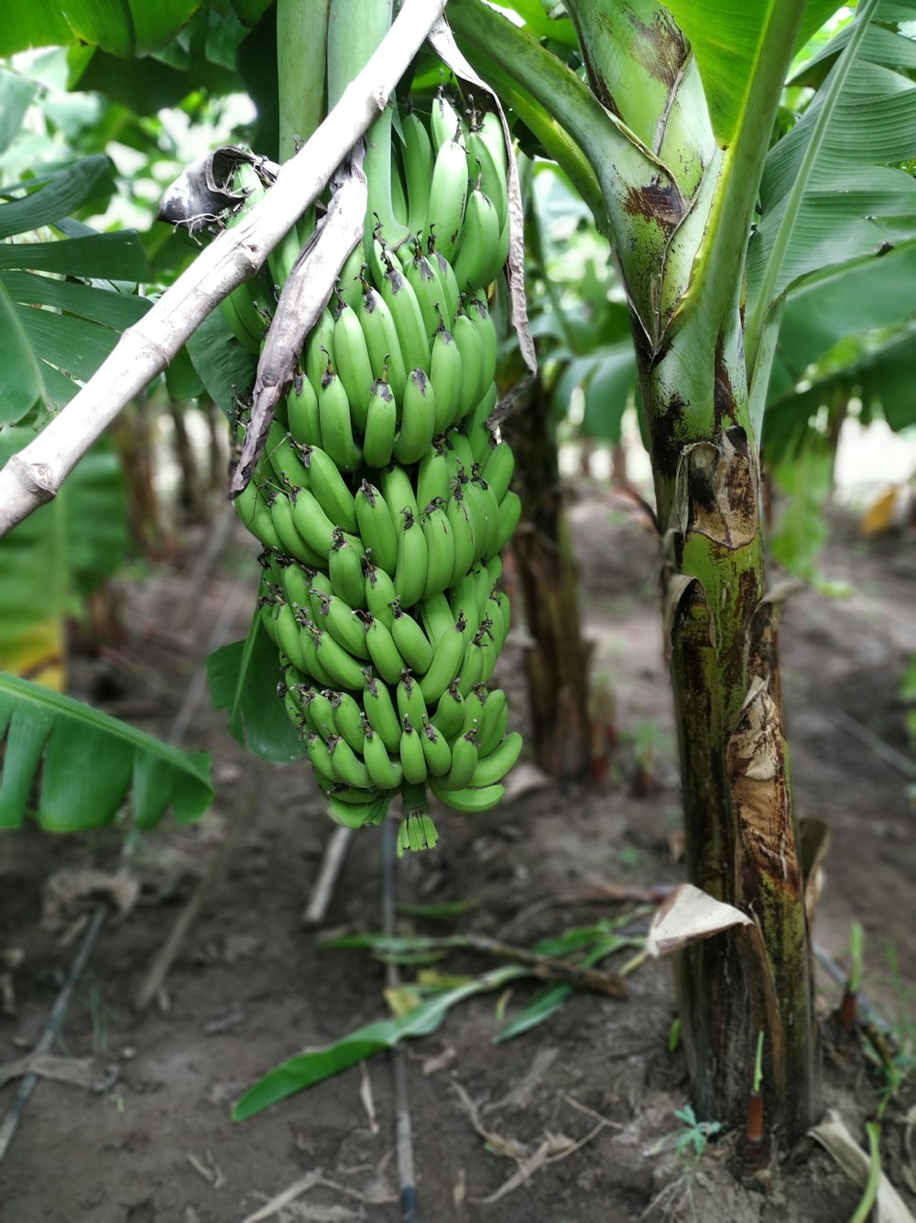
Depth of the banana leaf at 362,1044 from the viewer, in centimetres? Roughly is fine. 177cm
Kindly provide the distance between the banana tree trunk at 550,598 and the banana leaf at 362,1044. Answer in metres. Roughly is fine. 1.04m
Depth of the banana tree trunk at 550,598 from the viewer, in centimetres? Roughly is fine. 246cm
